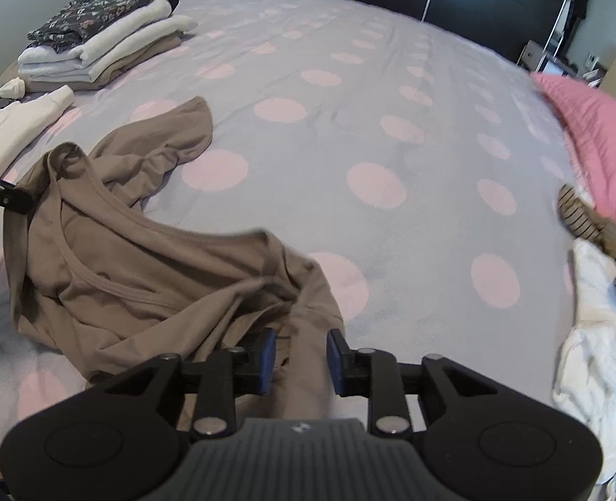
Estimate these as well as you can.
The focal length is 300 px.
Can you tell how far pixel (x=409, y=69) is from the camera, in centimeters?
Its depth is about 61.2 centimeters.
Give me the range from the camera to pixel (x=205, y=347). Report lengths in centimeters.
17.2 centimeters.
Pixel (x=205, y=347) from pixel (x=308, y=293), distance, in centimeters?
Estimated: 7.1 centimeters.
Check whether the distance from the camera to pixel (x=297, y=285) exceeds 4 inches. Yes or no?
Yes
